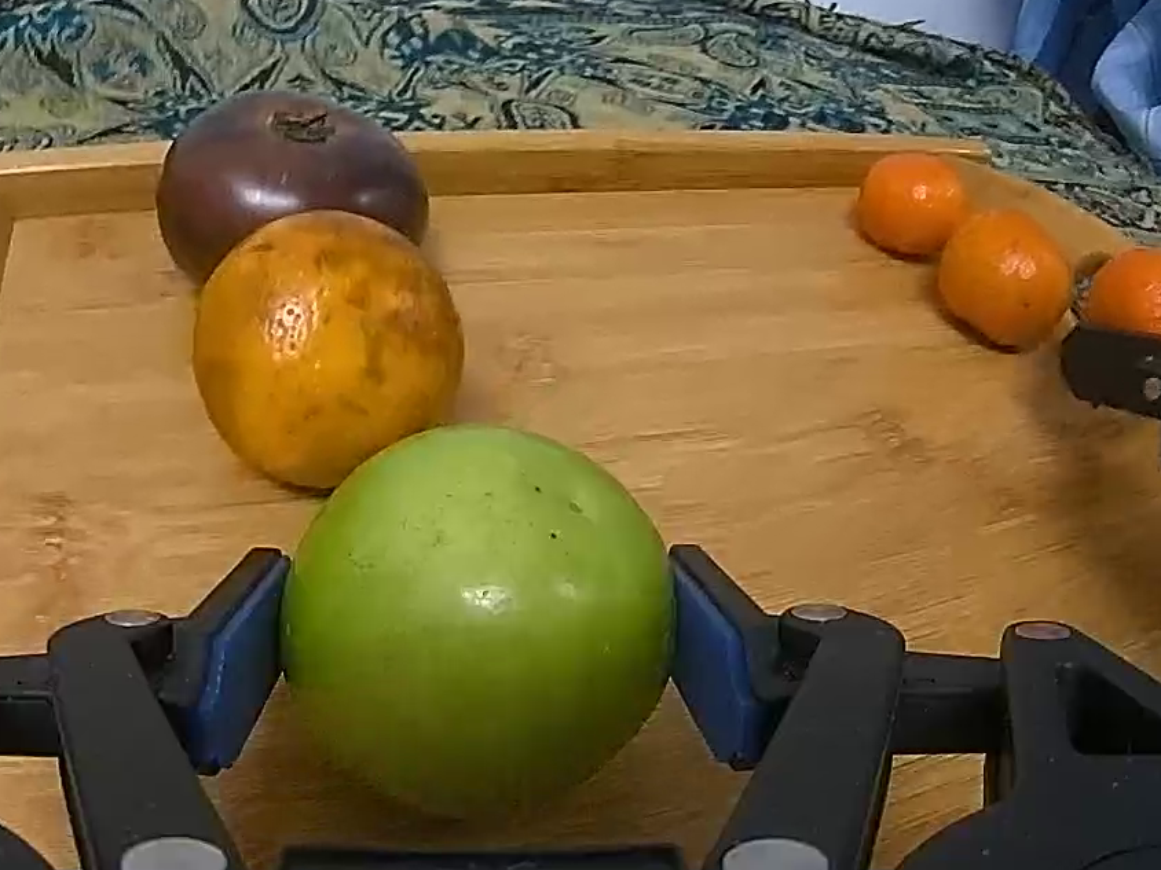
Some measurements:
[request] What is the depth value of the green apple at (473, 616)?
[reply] Looks like 11.9 centimetres.
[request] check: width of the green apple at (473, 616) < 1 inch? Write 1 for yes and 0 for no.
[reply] 0
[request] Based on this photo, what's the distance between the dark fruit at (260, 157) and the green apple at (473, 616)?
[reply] approx 14.2 centimetres
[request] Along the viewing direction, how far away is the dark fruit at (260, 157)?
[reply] Close to 23.0 centimetres.
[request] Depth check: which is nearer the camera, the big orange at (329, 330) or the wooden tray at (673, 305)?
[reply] The big orange is nearer.
